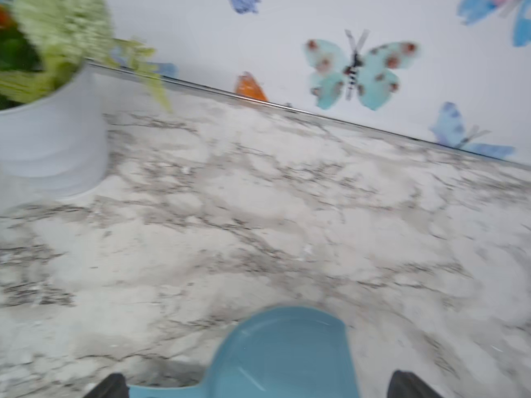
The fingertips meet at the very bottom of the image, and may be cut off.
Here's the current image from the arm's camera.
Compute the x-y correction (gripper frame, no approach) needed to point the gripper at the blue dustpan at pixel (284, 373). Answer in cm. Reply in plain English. It's 2.6 centimetres right and 12.2 centimetres down in the gripper's frame.
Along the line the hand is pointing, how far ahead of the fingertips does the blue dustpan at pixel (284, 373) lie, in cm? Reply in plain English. Still 10.3 centimetres.
